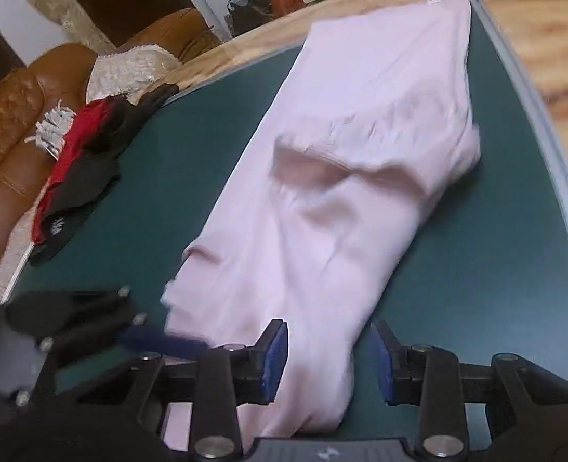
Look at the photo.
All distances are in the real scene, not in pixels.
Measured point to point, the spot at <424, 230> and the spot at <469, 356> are nine centimetres apart.
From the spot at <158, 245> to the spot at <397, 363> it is thirty-five centimetres.
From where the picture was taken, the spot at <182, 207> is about forty-three centimetres away.
